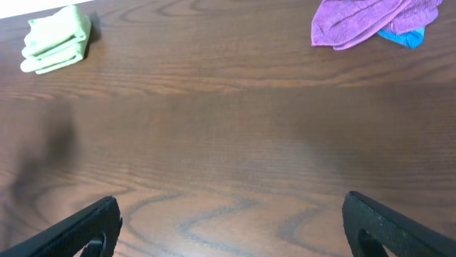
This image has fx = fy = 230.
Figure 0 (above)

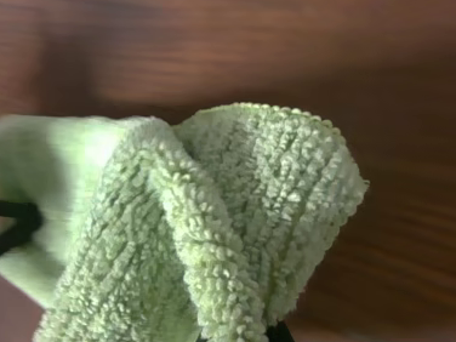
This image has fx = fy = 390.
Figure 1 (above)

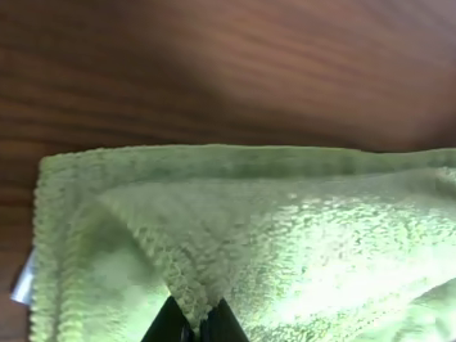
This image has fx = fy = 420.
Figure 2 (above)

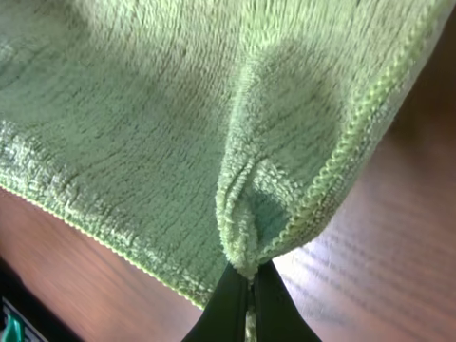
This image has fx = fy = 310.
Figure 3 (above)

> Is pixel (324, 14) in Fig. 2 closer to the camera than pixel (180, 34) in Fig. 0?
yes
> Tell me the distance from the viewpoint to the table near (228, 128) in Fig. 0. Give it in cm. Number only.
37.0
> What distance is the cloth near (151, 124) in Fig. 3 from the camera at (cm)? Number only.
15.7
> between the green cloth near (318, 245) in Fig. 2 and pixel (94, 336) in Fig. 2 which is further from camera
green cloth near (318, 245) in Fig. 2
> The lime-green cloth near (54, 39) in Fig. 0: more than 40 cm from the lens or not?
yes
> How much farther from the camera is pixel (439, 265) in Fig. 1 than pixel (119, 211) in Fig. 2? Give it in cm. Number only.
3.4
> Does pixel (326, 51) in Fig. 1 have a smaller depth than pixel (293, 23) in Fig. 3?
no
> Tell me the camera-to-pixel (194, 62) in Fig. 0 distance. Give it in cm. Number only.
45.3
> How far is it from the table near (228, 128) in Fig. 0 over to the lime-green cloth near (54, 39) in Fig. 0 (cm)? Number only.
50.5
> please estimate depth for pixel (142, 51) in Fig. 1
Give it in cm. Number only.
23.6
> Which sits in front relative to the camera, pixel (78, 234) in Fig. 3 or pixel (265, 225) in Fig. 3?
pixel (265, 225) in Fig. 3
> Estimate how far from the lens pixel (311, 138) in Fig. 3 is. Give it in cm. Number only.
10.4
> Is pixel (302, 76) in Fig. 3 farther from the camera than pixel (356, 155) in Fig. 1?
no
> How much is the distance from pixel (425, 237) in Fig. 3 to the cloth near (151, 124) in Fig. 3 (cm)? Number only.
13.8
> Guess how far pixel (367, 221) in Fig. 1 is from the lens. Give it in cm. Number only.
15.8
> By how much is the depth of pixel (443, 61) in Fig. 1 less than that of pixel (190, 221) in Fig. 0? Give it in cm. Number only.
17.2
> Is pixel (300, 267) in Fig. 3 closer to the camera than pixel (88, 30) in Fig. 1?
yes
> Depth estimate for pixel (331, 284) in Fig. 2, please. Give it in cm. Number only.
14.8
